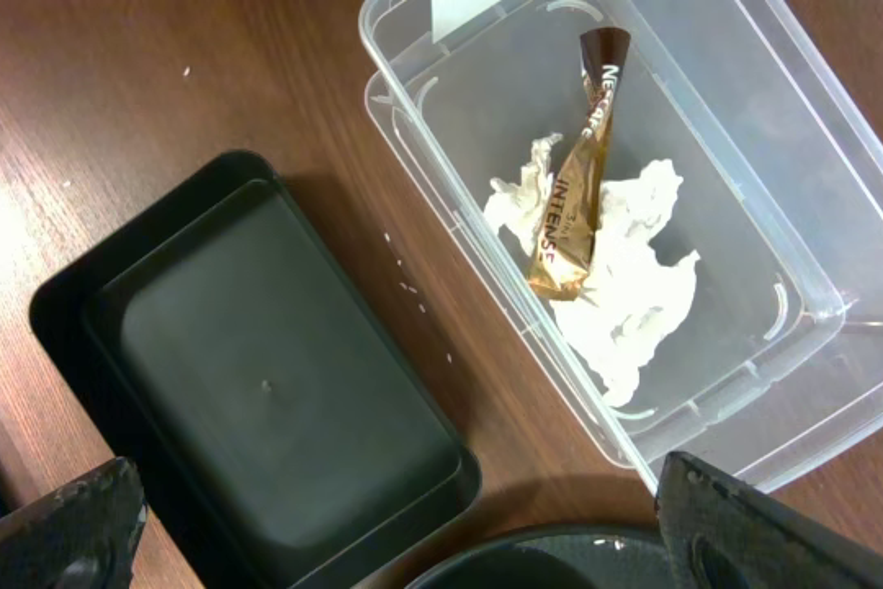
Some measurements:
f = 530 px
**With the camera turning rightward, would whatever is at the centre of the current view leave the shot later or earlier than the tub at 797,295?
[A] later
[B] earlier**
[B]

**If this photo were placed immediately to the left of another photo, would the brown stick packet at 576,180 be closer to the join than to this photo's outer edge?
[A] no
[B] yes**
[B]

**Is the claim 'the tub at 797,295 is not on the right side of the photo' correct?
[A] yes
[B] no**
[B]

